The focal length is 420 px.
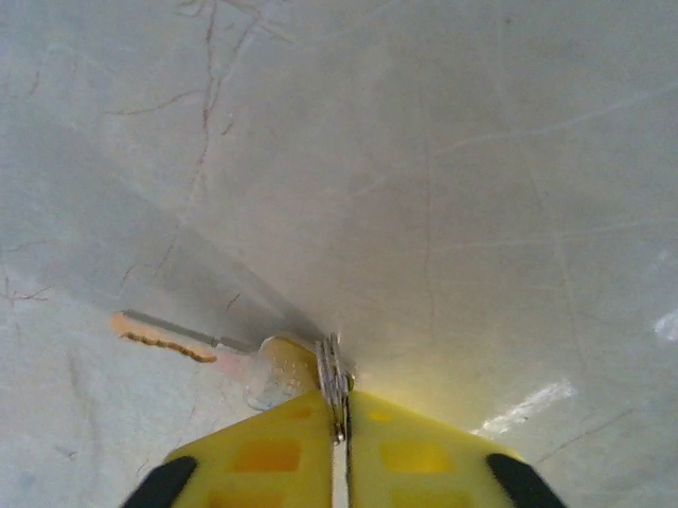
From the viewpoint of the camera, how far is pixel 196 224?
0.282 ft

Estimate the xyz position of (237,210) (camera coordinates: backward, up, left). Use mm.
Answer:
(-82, 9, 19)

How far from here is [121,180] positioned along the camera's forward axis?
8.7cm

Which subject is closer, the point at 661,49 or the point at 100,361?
the point at 661,49

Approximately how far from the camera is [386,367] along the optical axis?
0.087 meters

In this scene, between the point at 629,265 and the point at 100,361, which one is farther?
the point at 100,361

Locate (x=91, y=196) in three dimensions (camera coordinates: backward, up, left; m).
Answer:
(-0.091, 0.013, 0.053)

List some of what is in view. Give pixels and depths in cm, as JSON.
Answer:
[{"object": "key", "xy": [217, 344], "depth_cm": 9.8}, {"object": "table", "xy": [477, 159], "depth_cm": 6.6}]

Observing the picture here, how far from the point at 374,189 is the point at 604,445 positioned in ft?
0.220

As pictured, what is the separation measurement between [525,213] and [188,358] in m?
0.082

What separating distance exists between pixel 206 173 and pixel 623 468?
0.100m

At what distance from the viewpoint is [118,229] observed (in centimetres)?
9.2

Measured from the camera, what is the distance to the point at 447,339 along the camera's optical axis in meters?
0.081

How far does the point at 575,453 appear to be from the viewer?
0.272ft

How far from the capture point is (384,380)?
89 millimetres

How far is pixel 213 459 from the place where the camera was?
0.064 meters

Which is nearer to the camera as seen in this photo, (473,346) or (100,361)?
(473,346)

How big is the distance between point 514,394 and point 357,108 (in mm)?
62
